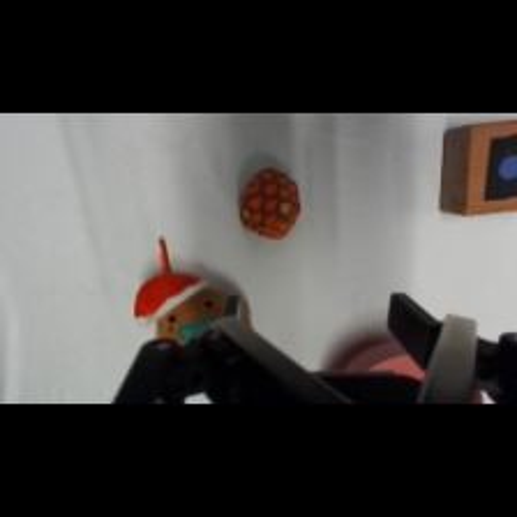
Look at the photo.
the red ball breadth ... 6 cm.
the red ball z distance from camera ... 26 cm.
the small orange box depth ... 28 cm.
